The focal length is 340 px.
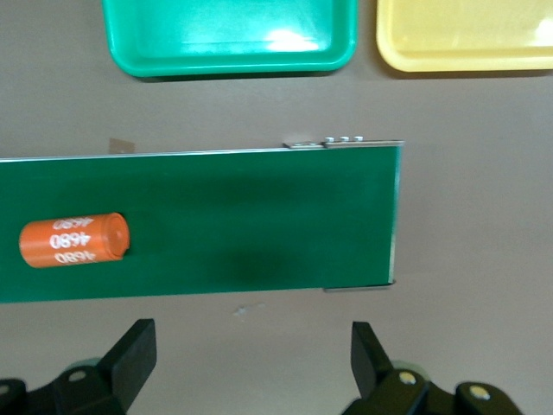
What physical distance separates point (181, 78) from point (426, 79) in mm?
275

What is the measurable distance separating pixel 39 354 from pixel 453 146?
1.977 ft

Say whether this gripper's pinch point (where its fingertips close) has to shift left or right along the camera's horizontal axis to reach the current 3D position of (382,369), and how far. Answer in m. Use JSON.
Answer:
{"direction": "right", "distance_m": 0.046}

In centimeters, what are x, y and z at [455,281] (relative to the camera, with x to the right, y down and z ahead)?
(23.7, 9.7, 44.5)

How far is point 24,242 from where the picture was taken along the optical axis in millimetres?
284

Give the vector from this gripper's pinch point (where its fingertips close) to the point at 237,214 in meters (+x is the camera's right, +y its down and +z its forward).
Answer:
(-0.031, -0.054, 0.174)

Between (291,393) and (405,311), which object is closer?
(405,311)

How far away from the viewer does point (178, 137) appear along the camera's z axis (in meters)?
0.385

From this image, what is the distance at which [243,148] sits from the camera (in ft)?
1.280

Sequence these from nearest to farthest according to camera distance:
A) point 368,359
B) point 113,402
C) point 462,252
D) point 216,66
point 113,402
point 368,359
point 216,66
point 462,252

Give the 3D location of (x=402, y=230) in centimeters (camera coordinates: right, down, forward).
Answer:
(15.6, 2.7, 42.3)

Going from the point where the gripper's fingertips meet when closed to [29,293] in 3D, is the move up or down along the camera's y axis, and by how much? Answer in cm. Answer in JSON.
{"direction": "down", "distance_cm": 3.0}

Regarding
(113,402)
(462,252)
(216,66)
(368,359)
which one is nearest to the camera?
(113,402)

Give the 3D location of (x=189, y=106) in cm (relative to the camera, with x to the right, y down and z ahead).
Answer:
(-10.0, -11.5, 37.6)

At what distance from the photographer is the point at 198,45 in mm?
359

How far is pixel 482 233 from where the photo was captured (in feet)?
1.404

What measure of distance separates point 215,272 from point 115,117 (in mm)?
209

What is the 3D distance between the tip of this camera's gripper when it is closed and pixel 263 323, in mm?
303

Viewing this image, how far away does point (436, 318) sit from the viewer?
0.459 metres

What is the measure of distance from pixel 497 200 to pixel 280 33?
331 mm

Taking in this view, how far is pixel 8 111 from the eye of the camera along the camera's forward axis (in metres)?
0.370

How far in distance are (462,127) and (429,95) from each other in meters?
0.057

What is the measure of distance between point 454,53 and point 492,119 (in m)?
0.093

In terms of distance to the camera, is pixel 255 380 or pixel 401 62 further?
pixel 255 380

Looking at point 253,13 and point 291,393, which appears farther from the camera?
point 291,393

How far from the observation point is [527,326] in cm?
46.8

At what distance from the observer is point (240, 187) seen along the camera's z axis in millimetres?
332
